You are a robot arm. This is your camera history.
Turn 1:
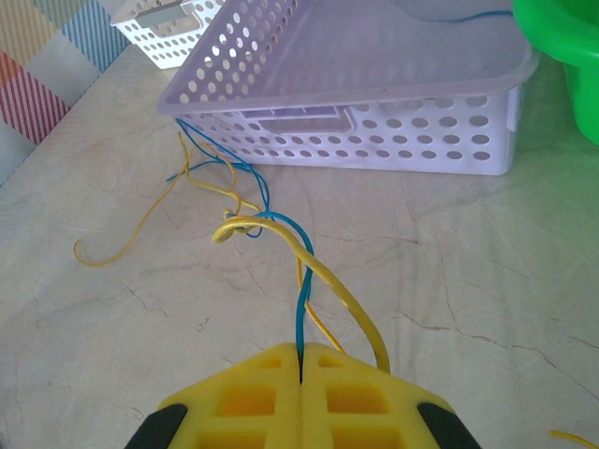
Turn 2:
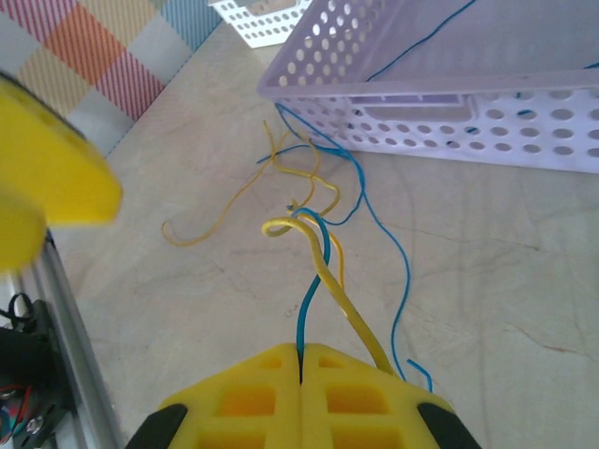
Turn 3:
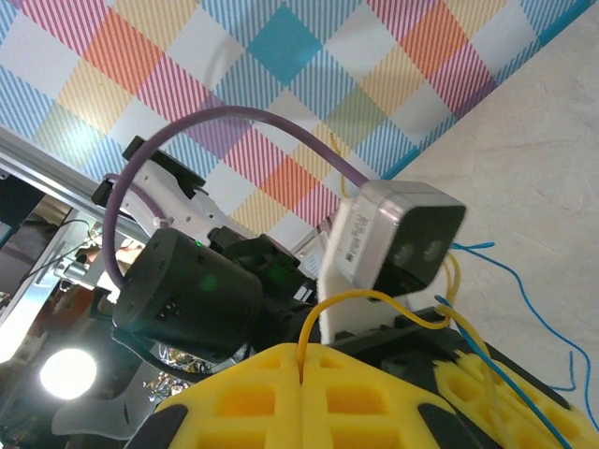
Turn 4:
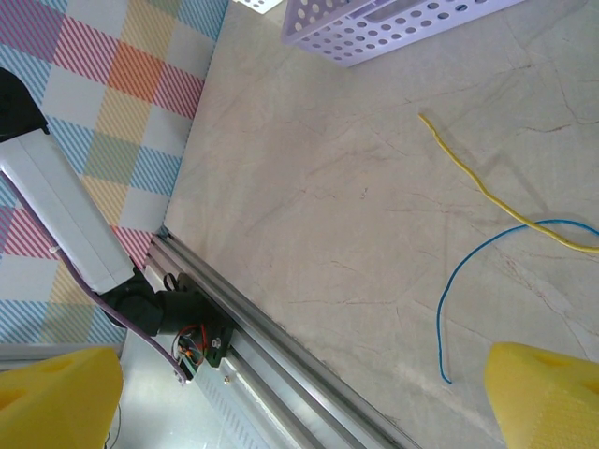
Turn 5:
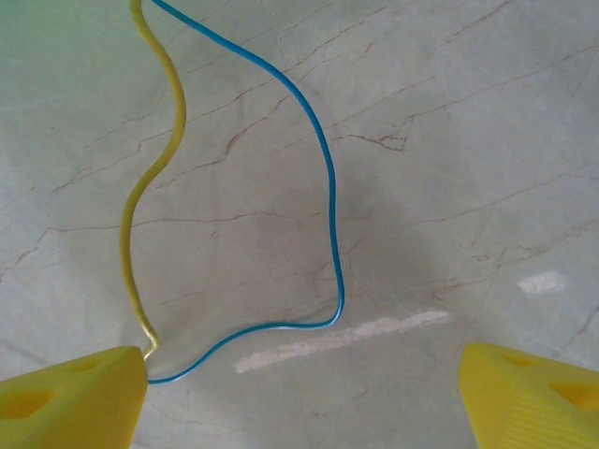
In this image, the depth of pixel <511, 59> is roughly 0.098 m.
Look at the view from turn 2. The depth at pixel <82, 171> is 0.132 m.
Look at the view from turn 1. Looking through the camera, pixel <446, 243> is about 0.217 m away.
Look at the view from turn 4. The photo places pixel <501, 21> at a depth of 0.275 m.
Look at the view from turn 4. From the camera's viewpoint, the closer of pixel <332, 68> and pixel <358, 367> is pixel <358, 367>.
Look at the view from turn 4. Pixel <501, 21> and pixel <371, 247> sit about 0.202 m from each other.
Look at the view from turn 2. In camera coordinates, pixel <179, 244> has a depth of 0.383 m.
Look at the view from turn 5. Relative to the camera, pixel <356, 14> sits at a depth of 0.105 m.
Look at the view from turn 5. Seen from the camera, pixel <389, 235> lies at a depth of 0.118 m.
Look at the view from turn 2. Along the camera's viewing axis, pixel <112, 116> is 0.653 m out.
